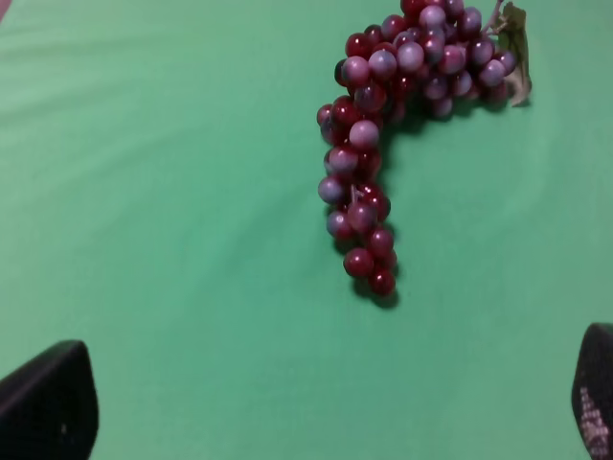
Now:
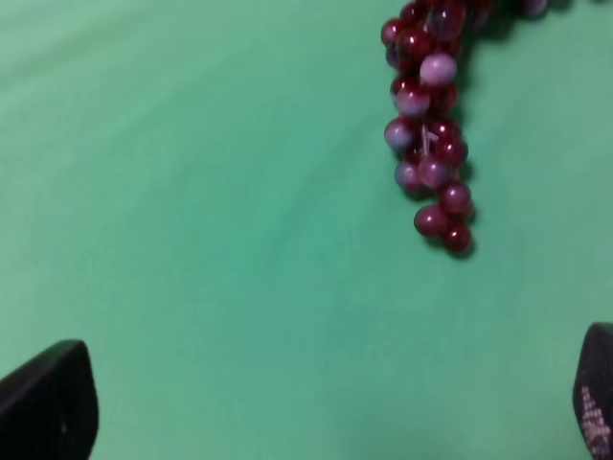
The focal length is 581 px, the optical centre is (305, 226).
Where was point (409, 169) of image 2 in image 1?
[340, 216]
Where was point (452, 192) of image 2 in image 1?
[377, 235]
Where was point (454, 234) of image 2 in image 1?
[379, 277]
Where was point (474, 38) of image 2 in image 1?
[394, 131]
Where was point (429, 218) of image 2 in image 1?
[357, 258]
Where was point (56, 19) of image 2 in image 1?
[26, 85]
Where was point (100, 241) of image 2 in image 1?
[29, 275]
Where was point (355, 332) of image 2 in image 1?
[283, 373]
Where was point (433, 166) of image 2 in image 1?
[360, 210]
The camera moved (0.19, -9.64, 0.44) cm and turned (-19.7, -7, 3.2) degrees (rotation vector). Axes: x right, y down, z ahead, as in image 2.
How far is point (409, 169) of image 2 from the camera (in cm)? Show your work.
Match in image 1: (340, 216)
Lens distortion: small
Corrected for the turn = (340, 216) rotated by (19.7, 7, -3.2) degrees = (411, 0)
Shift in y = 0 - 169 = -169 px
Pixels from centre = 0 - 226 = -226 px
Depth = (focal length * move down - pixels from centre * move ahead) / shift = (581 * (-9.64) - (-226) * 0.44) / (-169) = (-5600.84 - (-99.44)) / (-169) = -5501.4 / (-169) = 32.6 cm
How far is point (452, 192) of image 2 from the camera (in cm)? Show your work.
Match in image 1: (377, 235)
Lens distortion: small
Corrected for the turn = (377, 235) rotated by (19.7, 7, -3.2) degrees = (452, 19)
Shift in y = 19 - 192 = -173 px
Pixels from centre = 19 - 226 = -207 px
Depth = (focal length * move down - pixels from centre * move ahead) / shift = (581 * (-9.64) - (-207) * 0.44) / (-173) = (-5600.84 - (-91.08)) / (-173) = -5509.76 / (-173) = 31.8 cm
